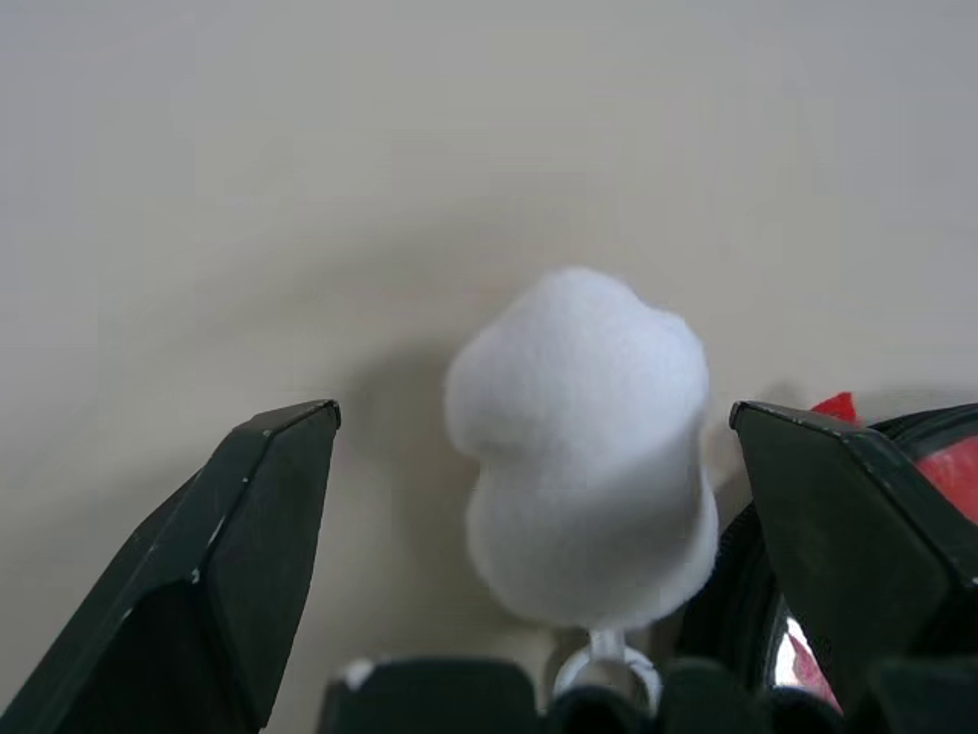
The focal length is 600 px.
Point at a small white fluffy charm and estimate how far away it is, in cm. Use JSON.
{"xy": [590, 445], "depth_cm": 8.8}
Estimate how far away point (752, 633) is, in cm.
10.0
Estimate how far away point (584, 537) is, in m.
0.089
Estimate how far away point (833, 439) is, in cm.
7.5
